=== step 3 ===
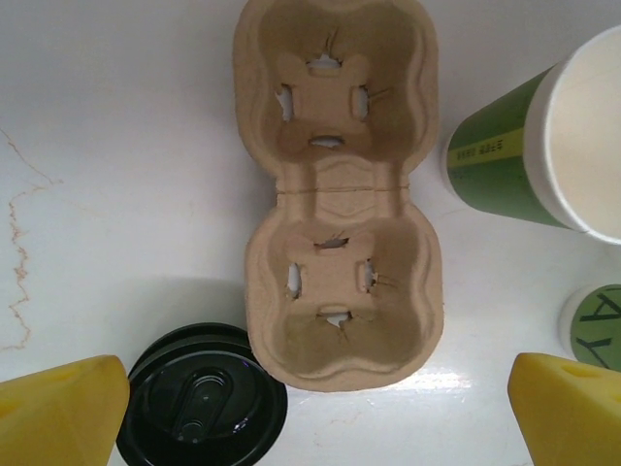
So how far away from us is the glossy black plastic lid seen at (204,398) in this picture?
roughly 222 millimetres

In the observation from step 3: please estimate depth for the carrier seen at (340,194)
roughly 195 millimetres

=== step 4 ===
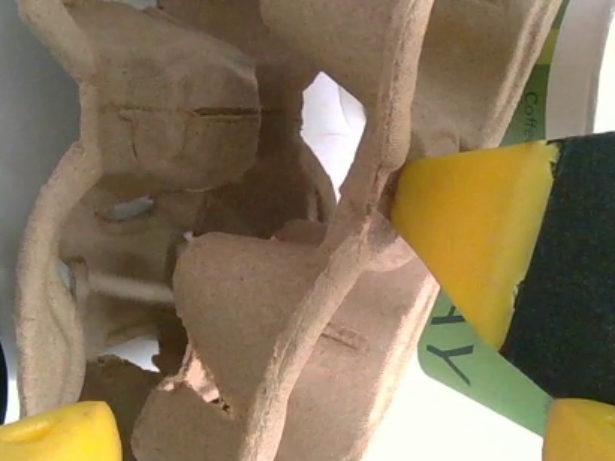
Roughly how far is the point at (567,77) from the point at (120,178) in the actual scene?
roughly 132 millimetres

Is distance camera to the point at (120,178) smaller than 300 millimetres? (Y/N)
Y

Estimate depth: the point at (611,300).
roughly 86 millimetres

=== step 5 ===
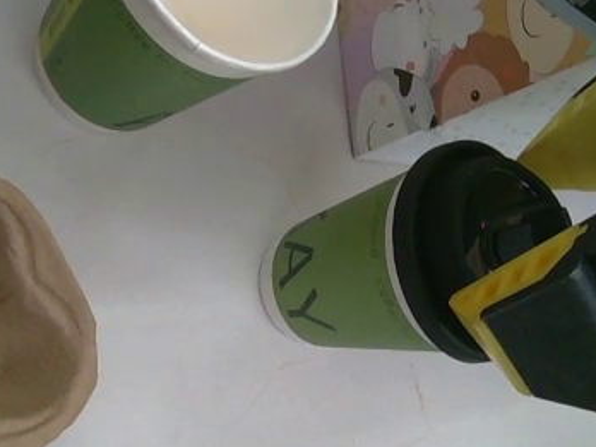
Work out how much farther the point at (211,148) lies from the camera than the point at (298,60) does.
roughly 108 millimetres

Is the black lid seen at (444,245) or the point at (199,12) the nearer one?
the black lid seen at (444,245)

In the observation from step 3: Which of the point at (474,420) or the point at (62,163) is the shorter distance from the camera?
the point at (62,163)

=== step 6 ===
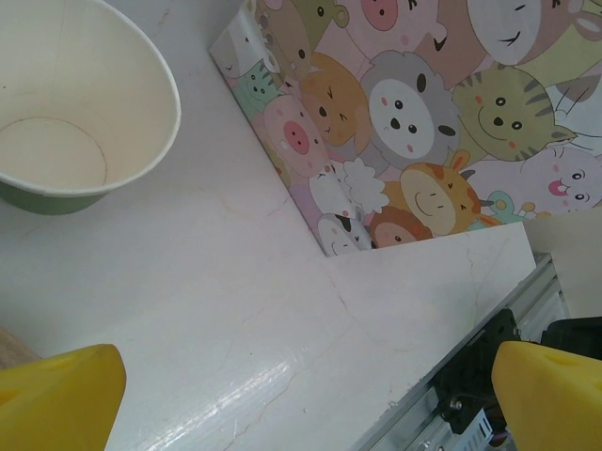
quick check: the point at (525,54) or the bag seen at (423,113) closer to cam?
the point at (525,54)

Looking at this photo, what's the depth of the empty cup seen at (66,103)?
roughly 215 millimetres

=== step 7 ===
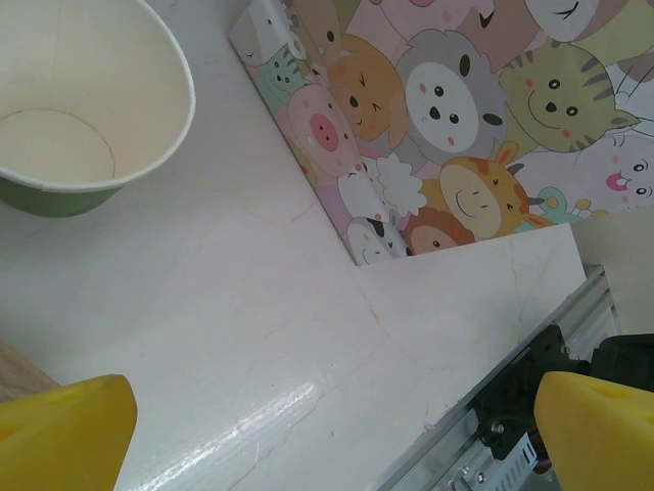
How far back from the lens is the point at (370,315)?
roughly 345 millimetres

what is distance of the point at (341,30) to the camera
roughly 237 millimetres

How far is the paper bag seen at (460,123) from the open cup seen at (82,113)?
roughly 211 millimetres

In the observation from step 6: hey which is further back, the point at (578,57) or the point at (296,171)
the point at (296,171)

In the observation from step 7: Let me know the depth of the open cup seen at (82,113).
roughly 225 millimetres

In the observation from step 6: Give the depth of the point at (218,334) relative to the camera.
roughly 273 millimetres

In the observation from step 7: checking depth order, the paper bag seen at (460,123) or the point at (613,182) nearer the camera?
the point at (613,182)

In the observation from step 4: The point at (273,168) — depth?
roughly 187 millimetres

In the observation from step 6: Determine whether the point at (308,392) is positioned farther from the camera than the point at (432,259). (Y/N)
N

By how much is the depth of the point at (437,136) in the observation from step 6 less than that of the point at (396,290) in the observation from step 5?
41 millimetres

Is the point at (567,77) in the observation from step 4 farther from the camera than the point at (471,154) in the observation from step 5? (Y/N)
N

